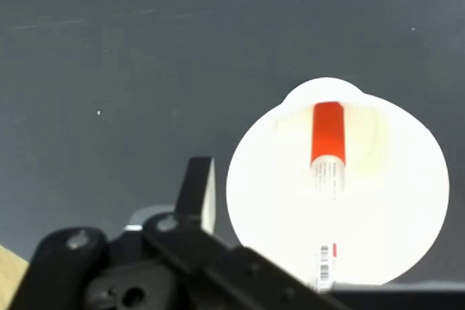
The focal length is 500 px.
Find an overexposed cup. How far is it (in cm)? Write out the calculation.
Pixel: (404, 201)
Edge pixels: (248, 130), (431, 244)
Span in pixels = √((431 - 248)² + (244 - 130)²) = 216 px
Real span ≈ 9.0 cm
Distance = focal length · real span / span in pixels = 500 · 9.0 / 216 = 20.8 cm
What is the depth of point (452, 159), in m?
0.308
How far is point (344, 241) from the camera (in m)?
0.220
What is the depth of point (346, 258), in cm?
21.4
